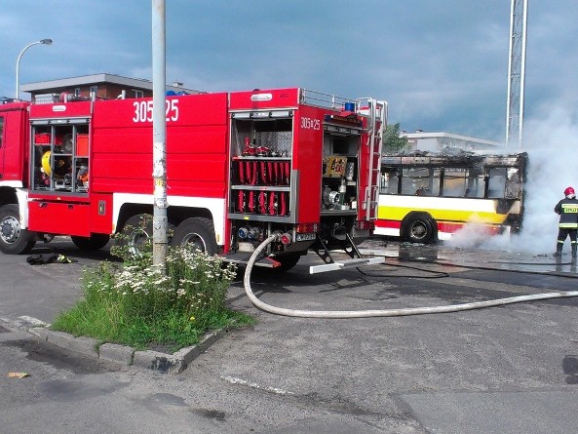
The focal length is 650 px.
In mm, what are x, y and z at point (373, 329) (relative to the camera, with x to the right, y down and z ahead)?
(995, 1314, 7606)

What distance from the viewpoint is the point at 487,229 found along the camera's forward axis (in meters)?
17.6

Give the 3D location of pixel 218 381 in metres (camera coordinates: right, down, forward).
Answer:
(-0.64, 1.51, 5.95)

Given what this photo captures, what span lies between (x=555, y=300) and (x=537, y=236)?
28.4 feet

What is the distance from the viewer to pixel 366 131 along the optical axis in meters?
11.0

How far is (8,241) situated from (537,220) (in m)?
13.5

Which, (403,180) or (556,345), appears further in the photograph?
(403,180)

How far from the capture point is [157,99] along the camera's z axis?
757cm

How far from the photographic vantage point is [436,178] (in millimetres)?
18727

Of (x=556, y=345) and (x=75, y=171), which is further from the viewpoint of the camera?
(x=75, y=171)

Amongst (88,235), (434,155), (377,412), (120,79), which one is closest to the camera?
(377,412)

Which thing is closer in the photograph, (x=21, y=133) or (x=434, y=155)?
(x=21, y=133)

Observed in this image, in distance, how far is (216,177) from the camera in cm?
1035

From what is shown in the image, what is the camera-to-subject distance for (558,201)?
58.9 ft

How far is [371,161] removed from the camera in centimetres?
1112

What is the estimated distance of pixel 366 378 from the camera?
597cm

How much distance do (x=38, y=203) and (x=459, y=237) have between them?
36.3ft

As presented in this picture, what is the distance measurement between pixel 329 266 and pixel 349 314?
1787 millimetres

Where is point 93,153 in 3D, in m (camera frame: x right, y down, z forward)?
(-3.62, -1.17, 12.07)

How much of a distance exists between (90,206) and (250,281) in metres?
3.49

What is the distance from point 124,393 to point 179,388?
18.9 inches

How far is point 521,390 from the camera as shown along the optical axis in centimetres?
575

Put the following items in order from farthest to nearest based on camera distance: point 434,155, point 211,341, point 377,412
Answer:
point 434,155 > point 211,341 > point 377,412
